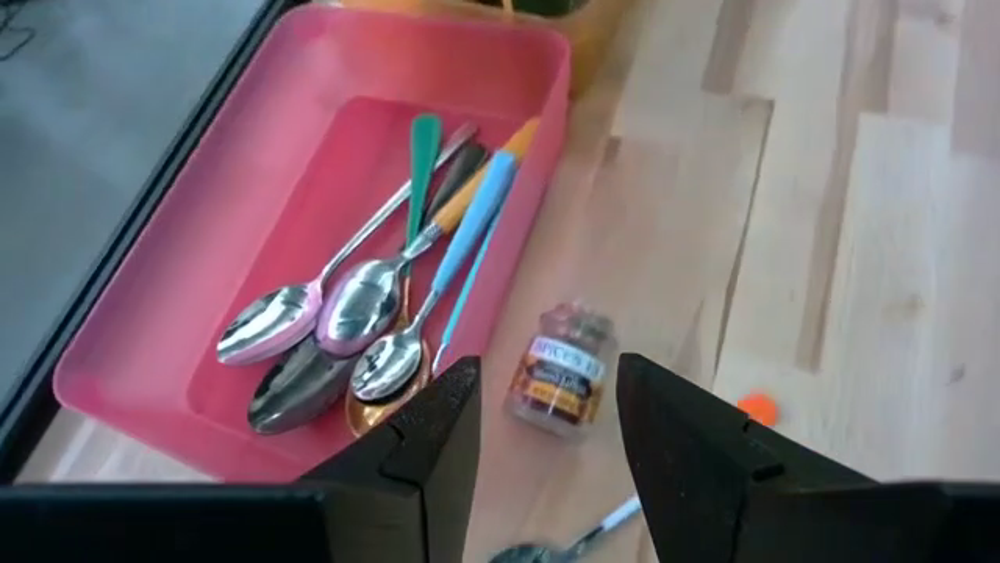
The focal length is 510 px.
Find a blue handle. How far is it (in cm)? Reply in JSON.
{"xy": [494, 186], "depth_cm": 28.6}
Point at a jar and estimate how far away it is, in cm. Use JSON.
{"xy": [557, 383], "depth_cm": 21.6}
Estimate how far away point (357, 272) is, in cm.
28.9
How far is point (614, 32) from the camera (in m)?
0.335
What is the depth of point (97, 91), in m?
1.901
